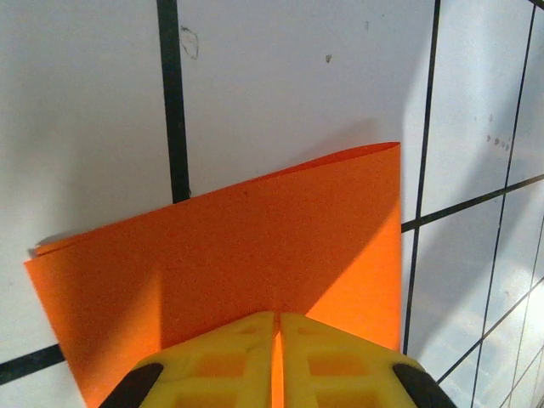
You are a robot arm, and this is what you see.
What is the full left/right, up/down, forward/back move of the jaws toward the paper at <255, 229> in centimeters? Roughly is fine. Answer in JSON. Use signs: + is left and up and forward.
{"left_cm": 1, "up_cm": 3, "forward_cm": 0}
